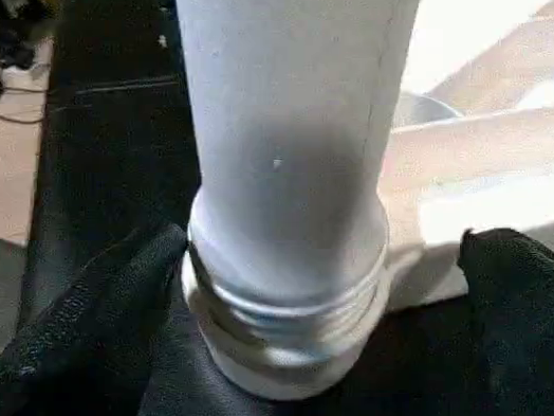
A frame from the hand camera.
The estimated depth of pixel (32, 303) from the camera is 18.5 centimetres.
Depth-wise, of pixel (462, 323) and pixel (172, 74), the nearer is pixel (462, 323).
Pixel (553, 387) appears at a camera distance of 6.3 centimetres.
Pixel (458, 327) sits 16.8 centimetres from the camera.
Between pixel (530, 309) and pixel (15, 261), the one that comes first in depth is pixel (530, 309).
